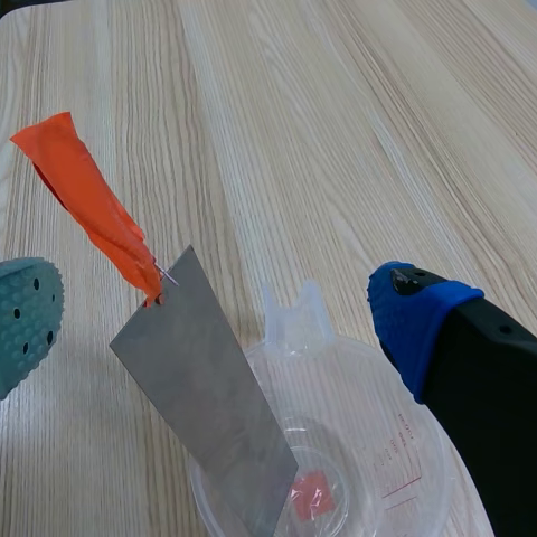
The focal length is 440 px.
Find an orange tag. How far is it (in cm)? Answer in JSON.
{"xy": [62, 159], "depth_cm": 11.0}
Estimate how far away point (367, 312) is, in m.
0.28
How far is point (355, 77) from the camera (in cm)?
41.8
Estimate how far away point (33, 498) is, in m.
0.23
